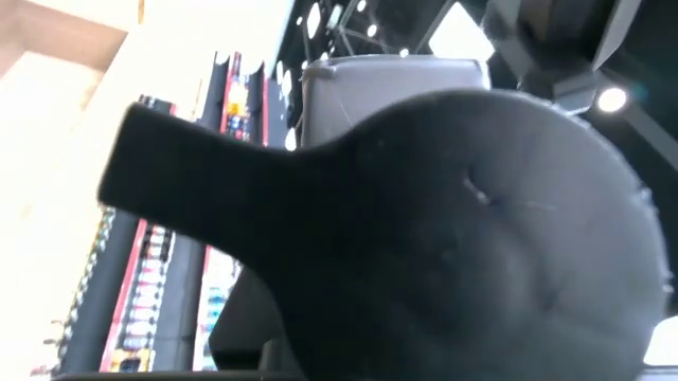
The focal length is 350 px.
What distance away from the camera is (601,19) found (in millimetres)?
166

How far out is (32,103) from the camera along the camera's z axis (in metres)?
0.78

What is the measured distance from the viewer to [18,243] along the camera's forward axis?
1.426 ft

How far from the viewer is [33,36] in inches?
33.45

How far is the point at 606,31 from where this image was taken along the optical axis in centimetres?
16.5

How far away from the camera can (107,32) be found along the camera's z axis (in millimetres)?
879

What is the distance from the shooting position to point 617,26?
0.16 metres

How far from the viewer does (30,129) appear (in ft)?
2.41
